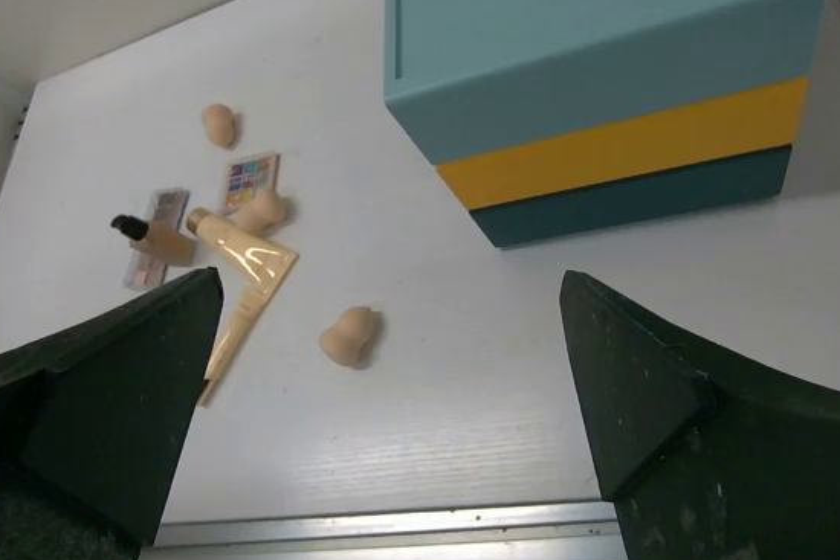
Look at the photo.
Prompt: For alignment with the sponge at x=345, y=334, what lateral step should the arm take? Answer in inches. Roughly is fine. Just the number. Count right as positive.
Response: -2

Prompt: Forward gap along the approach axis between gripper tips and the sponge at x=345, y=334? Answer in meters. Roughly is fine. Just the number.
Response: 0.18

